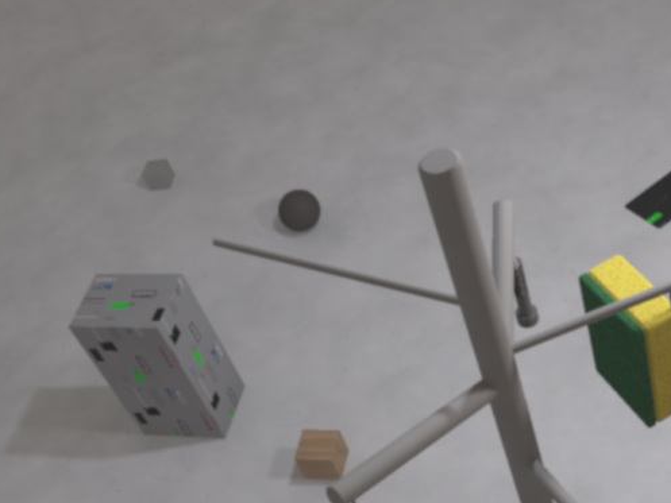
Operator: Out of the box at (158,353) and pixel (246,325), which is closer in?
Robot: Of pixel (246,325) and the box at (158,353), the one nearer the lens is the box at (158,353).
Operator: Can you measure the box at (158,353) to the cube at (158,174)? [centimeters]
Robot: The box at (158,353) and the cube at (158,174) are 42.8 centimetres apart.
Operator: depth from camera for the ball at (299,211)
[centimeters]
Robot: In camera coordinates, the ball at (299,211) has a depth of 127.7 centimetres.
